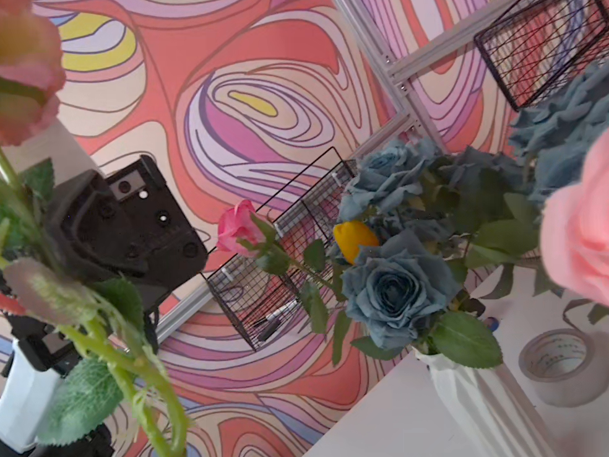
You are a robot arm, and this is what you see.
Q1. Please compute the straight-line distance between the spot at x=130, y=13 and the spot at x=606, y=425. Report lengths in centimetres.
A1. I'd say 93.8 centimetres.

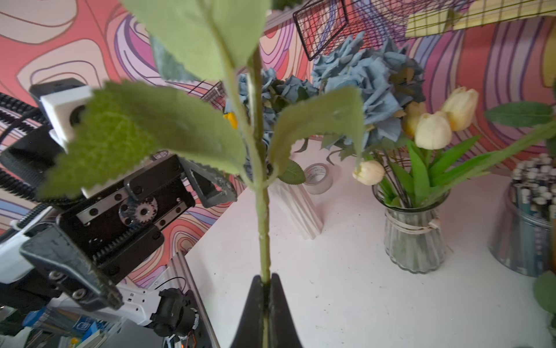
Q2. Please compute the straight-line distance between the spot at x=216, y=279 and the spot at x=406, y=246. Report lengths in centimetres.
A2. I'd say 54.4 centimetres.

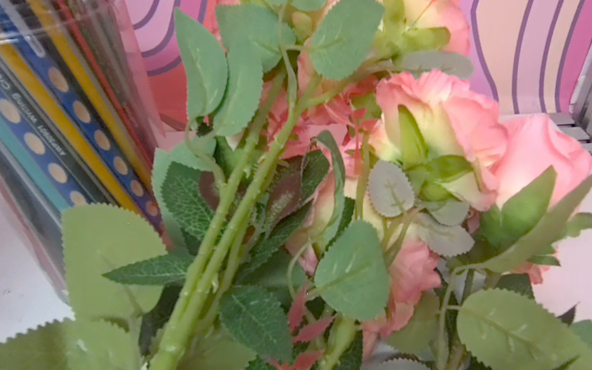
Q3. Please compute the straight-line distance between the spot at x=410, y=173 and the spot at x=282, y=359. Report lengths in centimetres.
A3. I'd say 9.3 centimetres.

